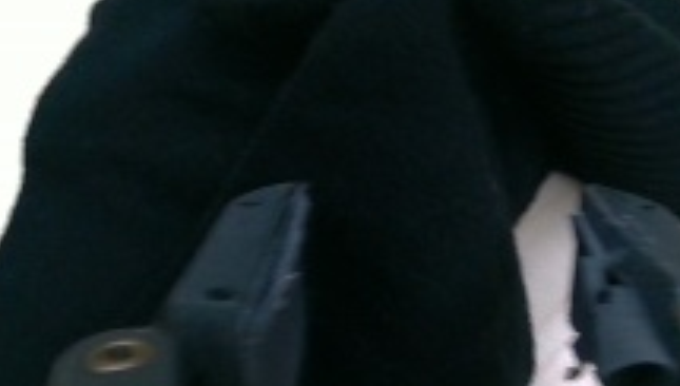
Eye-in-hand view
* **viewer distance to the point at (504, 128):** 136 millimetres
* **depth reading for the point at (102, 289):** 137 millimetres
* **the point at (377, 26) z distance from camera:** 101 millimetres
* **extra depth of the point at (71, 283) over the point at (602, 213):** 46 millimetres
* **dist the point at (602, 213) to the black cloth at pixel (409, 124):** 30 millimetres
* **the black cloth at pixel (409, 124) depth:** 101 millimetres
* **the point at (504, 128) ↔ the point at (612, 121) distance:** 21 millimetres
* **measured depth of the point at (254, 4):** 121 millimetres
